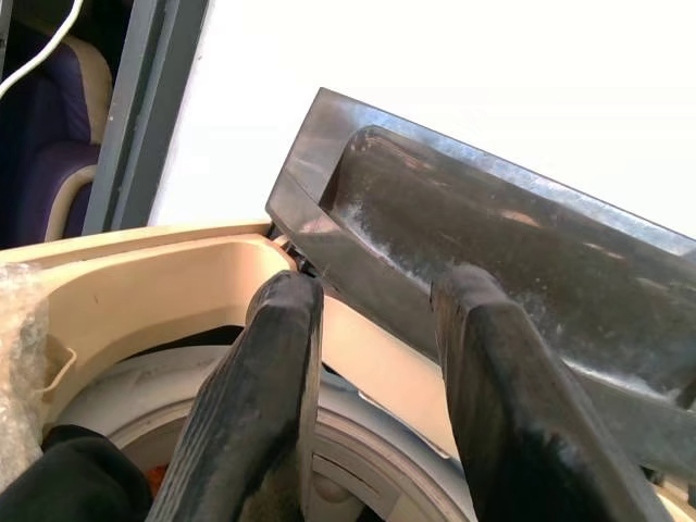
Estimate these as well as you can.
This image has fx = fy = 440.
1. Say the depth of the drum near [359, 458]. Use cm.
The depth of the drum near [359, 458] is 47.7 cm.
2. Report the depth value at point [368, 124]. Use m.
The depth of point [368, 124] is 0.400 m.
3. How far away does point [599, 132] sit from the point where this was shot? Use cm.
Relative to the camera, point [599, 132] sits at a depth of 46.7 cm.
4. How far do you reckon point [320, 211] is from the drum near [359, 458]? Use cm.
Between point [320, 211] and the drum near [359, 458], the distance is 27.3 cm.
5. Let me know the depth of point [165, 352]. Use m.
The distance from the camera to point [165, 352] is 0.378 m.
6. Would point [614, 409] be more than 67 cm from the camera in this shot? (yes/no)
No
